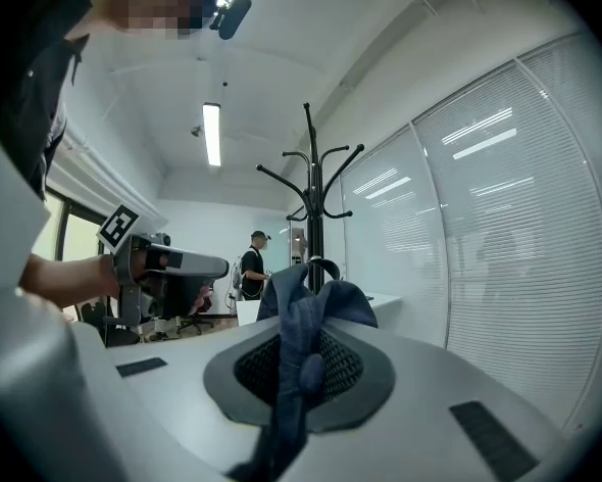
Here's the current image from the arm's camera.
range to the rack located at x=312, y=204:
0.47 meters.
estimated depth of the point at x=420, y=183:
0.96 meters.
the point at x=203, y=235 camera distance:
2.99 meters.
